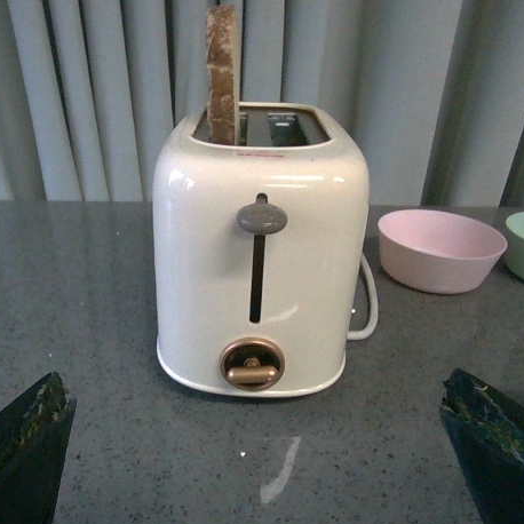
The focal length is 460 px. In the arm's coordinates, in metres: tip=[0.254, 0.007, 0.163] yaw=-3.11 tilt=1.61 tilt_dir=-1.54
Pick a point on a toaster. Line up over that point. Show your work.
Toaster: pixel (262, 264)
Where the gripper would land: below the picture
Gap right in the picture ~ 0.023 m
Gap up in the picture ~ 0.140 m
Picture right, in the arm's axes = (cos(yaw), sin(yaw)) = (cos(-3.11), sin(-3.11)) = (-1.000, -0.032)
Picture up, in the arm's axes = (-sin(yaw), cos(yaw)) = (0.032, -1.000)
Move = gap right * picture right + gap up * picture up = 0.023 * (-1.000, -0.032) + 0.140 * (0.032, -1.000) = (-0.019, -0.141) m
New position = tip + move = (0.254, 0.007) + (-0.019, -0.141) = (0.235, -0.134) m
Length of the move = sqrt((-0.019)**2 + (-0.141)**2) = 0.142 m
Lined up before the move (within 0.02 m)? 0.142 >= 0.02, so no
